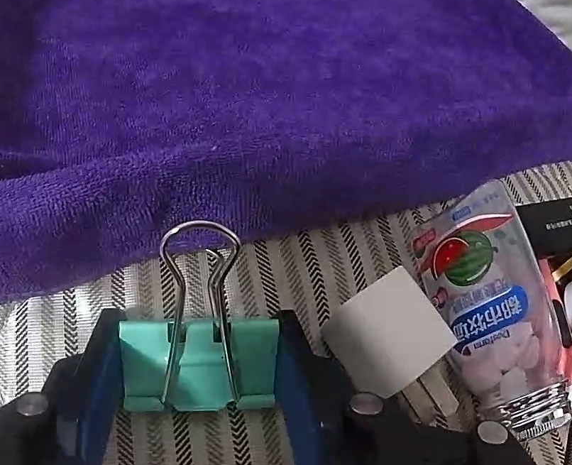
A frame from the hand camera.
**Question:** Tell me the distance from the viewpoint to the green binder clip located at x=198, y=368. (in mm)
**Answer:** 109

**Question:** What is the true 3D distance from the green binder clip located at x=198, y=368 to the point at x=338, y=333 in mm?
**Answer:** 39

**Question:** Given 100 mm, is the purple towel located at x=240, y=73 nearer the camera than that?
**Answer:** Nope.

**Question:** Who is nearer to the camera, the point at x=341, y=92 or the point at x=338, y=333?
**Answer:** point at x=338, y=333

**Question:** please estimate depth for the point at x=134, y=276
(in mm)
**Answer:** 130

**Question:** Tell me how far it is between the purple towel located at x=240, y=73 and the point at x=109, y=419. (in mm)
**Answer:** 153

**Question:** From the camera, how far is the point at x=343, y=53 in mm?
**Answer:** 211

